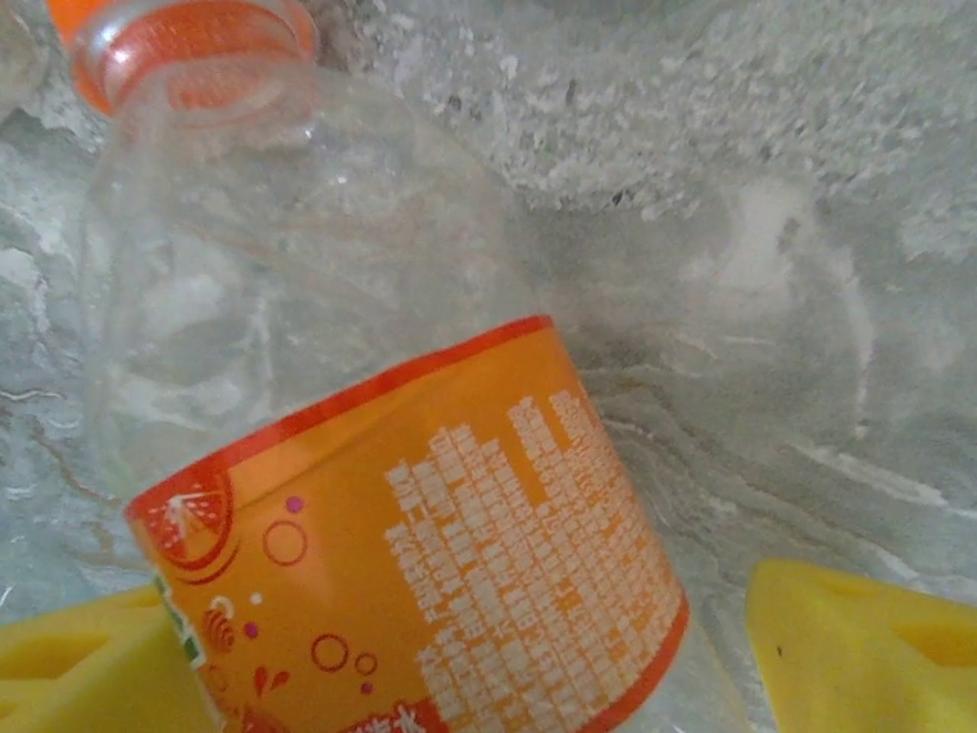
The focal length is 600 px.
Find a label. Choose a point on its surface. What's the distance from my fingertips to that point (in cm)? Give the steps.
Where the fingertips would meet: at (497, 593), depth ≈ 9.3 cm
Label: at (422, 556), depth ≈ 5.9 cm
Forward = object depth − fingertip depth = 5.9 − 9.3 = -3.4 cm
Right of the fingertips ≈ -0.8 cm
Down from the fingertips ≈ -1.7 cm
Distance = √(forward² + right² + down²) = √((-3.4)² + (-0.8)² + (-1.7)²) = 3.9 cm
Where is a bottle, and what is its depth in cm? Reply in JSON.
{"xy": [394, 535], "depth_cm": 5.9}
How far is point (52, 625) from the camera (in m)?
0.072
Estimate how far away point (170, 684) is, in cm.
7.3
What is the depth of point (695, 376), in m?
0.099
